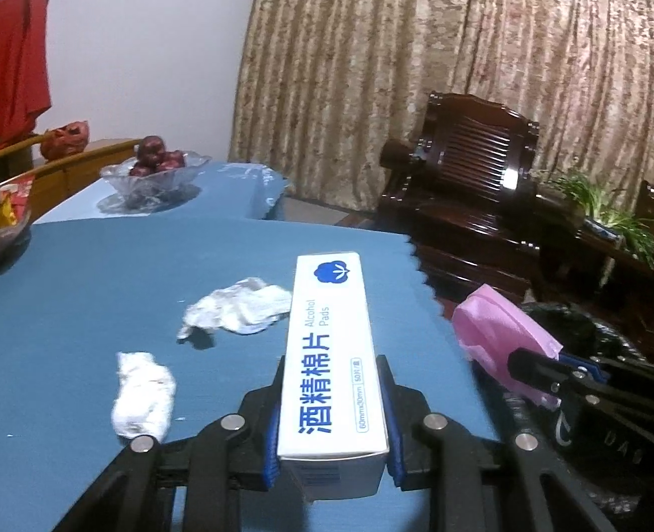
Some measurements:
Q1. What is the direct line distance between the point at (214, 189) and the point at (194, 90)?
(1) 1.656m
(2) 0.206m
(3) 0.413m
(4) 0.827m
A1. 1

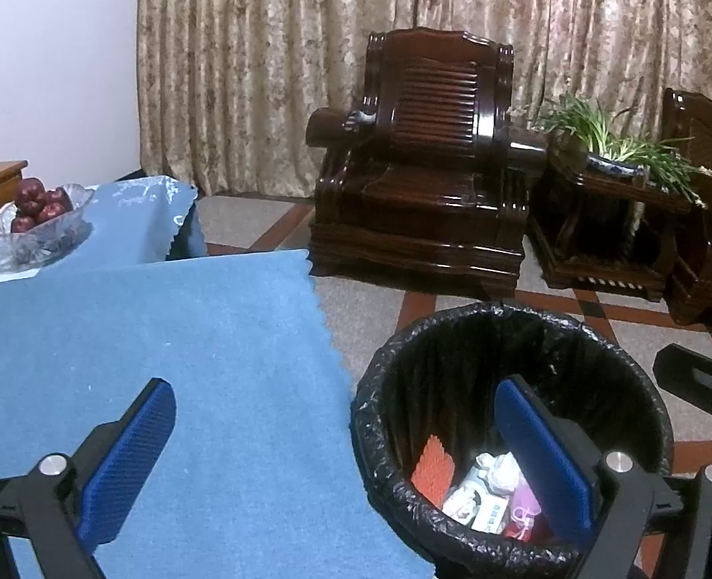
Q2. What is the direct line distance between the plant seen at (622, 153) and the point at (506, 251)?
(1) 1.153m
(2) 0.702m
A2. 2

